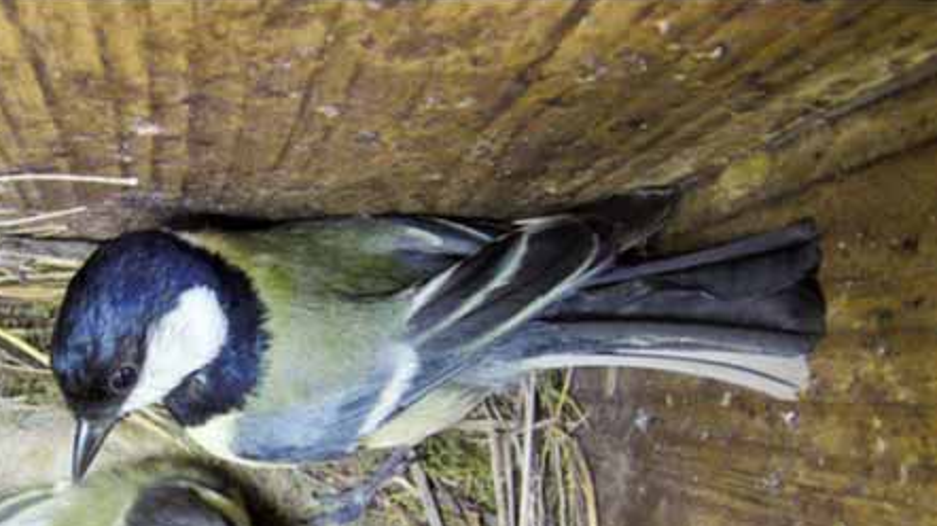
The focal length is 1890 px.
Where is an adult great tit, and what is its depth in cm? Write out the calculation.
Position in the image: (412, 323)
Edge pixels: (49, 355), (819, 291)
Size in the image = √((819 - 49)² + (355 - 291)²) = 773 px
Real size ≈ 12.9 cm
Distance from the camera = focal length · real size / size in the image = 1890 · 12.9 / 773 = 31.5 cm
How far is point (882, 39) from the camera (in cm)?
25.4
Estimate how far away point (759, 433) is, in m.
0.295
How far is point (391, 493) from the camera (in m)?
0.372
